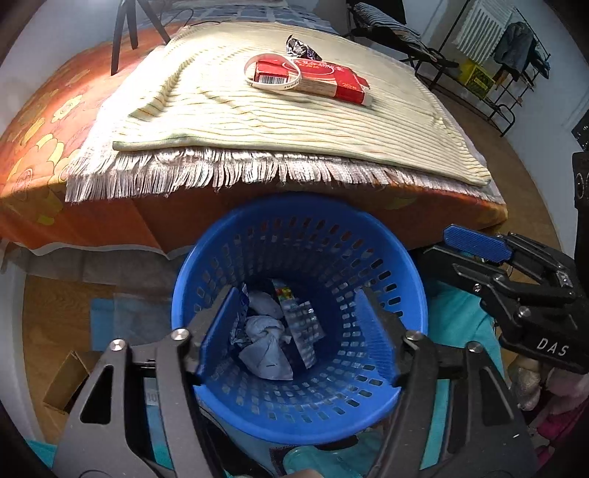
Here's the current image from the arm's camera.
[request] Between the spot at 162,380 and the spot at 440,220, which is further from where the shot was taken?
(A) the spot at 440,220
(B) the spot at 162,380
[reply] A
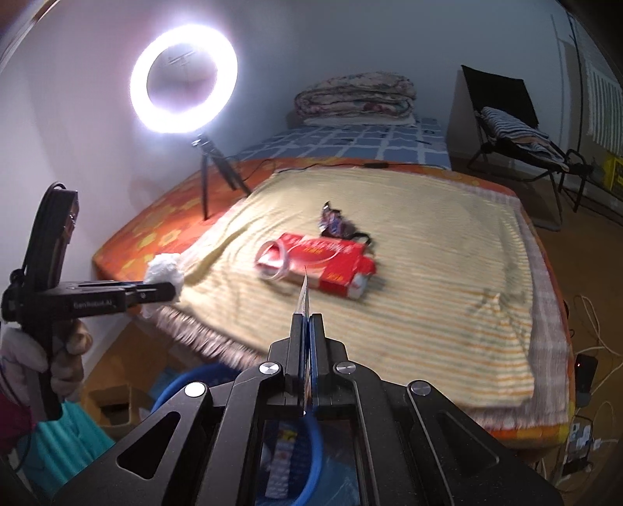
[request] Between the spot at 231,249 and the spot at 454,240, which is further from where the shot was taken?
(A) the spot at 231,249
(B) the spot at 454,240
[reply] A
